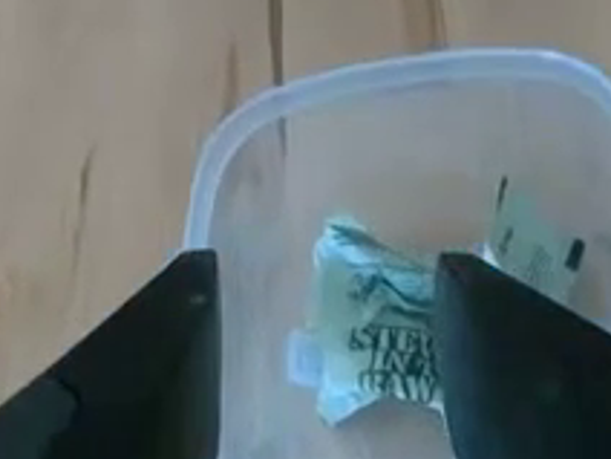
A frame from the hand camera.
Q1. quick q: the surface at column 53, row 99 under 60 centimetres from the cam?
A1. yes

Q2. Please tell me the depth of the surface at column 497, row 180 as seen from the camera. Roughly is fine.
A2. about 22 centimetres

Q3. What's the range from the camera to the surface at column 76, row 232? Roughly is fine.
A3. about 25 centimetres

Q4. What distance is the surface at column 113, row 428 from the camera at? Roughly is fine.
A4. about 7 centimetres

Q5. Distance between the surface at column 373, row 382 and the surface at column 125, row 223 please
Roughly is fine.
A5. about 8 centimetres

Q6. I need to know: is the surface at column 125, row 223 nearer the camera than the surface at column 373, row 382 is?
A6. no

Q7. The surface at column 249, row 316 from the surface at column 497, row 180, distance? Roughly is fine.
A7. about 7 centimetres

